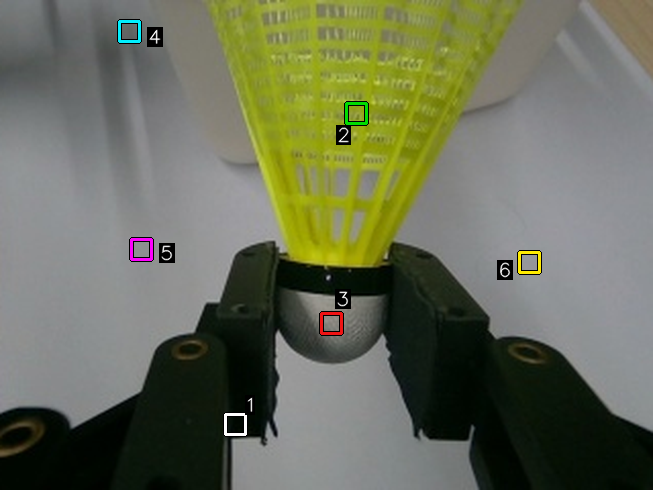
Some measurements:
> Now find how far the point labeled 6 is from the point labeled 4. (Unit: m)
around 0.362 m
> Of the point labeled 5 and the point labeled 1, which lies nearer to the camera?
the point labeled 1
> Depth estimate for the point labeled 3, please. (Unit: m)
around 0.089 m
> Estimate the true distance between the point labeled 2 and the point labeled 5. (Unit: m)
around 0.248 m
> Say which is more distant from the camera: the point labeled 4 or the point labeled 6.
the point labeled 4
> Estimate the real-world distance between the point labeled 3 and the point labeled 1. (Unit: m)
around 0.027 m
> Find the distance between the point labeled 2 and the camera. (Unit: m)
around 0.080 m
